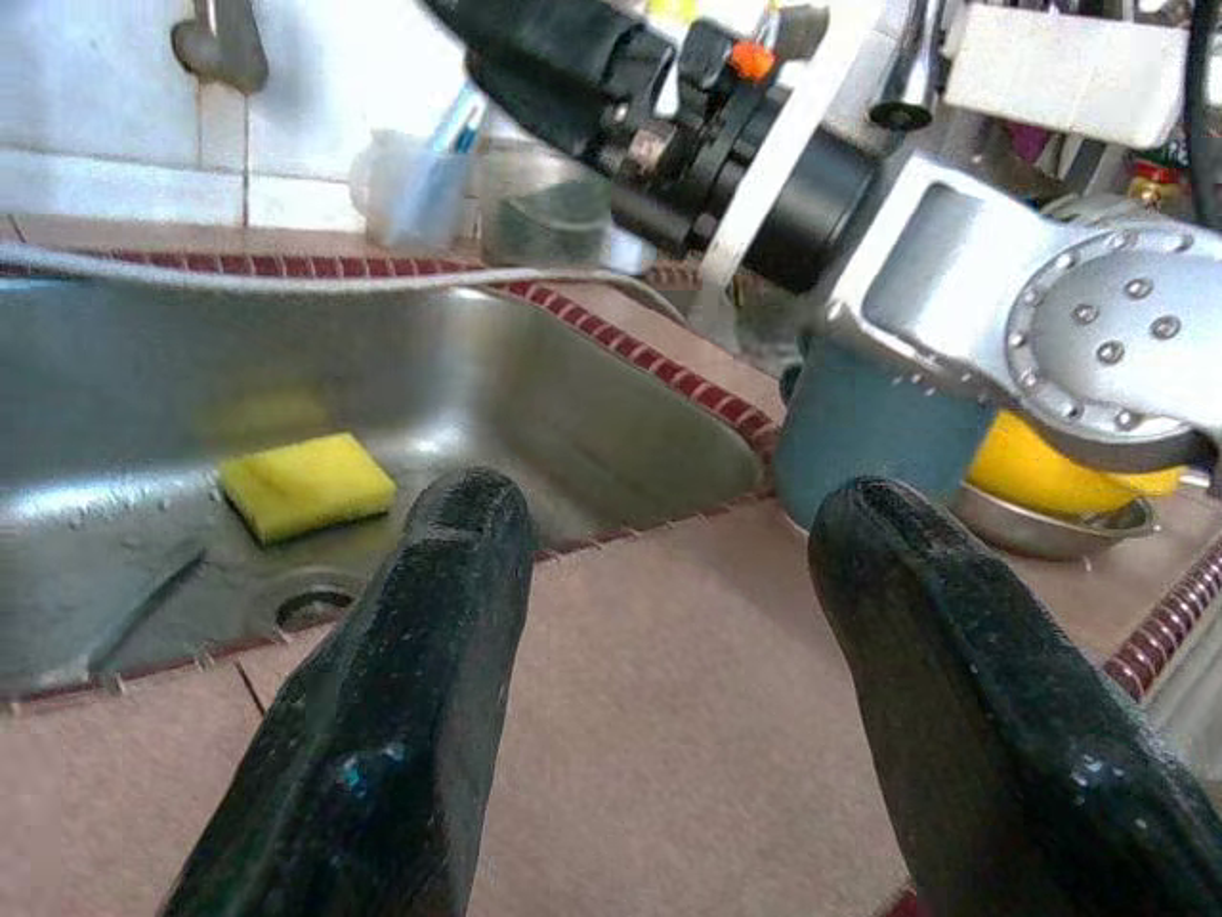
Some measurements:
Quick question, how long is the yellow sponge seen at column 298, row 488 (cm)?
9.6 centimeters end to end.
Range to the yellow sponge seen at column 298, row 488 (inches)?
I'd say 20.2 inches.
